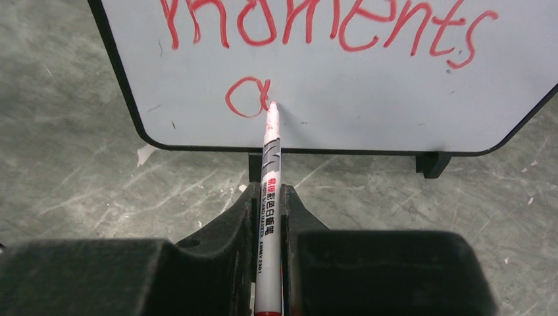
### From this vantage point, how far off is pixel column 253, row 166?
23.9 centimeters

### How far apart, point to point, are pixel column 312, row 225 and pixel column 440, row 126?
17.5 centimeters

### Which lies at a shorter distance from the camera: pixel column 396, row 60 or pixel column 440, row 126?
pixel column 396, row 60

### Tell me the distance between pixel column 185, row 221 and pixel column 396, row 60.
19.8 centimeters

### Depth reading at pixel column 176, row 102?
18.3 centimeters

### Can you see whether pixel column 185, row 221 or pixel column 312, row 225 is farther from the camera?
pixel column 185, row 221

